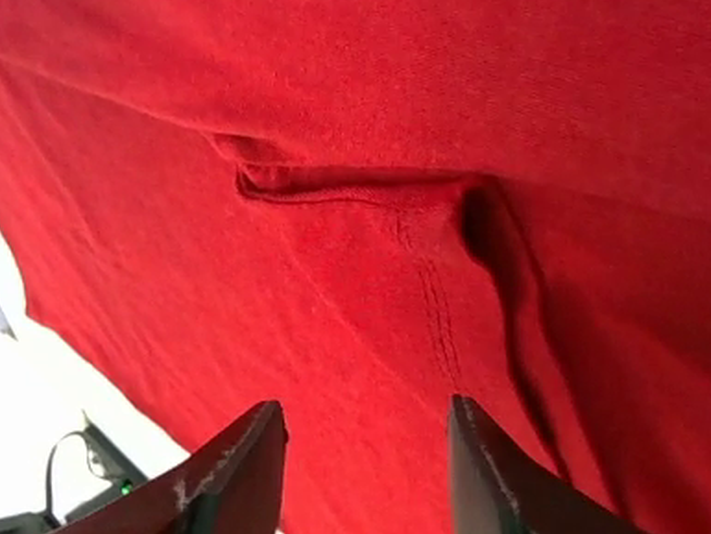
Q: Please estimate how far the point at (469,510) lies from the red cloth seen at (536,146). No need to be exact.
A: About 8 cm, straight-line.
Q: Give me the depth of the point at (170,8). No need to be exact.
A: 22 cm.
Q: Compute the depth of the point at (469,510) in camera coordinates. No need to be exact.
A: It's 10 cm away.
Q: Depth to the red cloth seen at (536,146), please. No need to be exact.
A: The red cloth seen at (536,146) sits about 15 cm away.
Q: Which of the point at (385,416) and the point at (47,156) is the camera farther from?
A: The point at (47,156) is farther.
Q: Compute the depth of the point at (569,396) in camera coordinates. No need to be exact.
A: It's 17 cm away.
